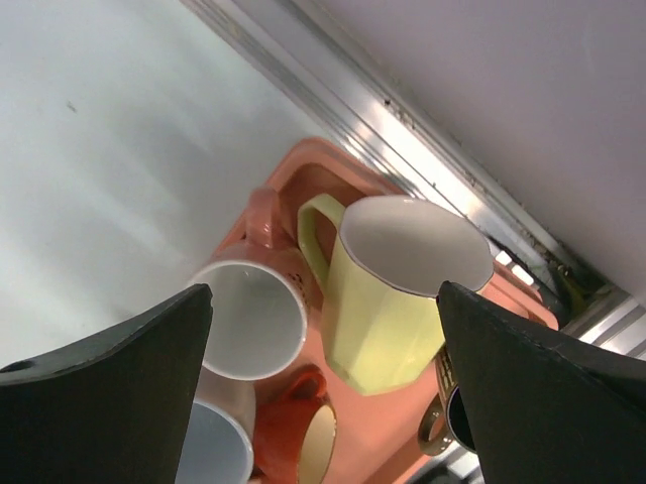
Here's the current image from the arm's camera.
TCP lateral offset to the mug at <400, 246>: right: 1.6 inches
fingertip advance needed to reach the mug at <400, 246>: 2.2 inches
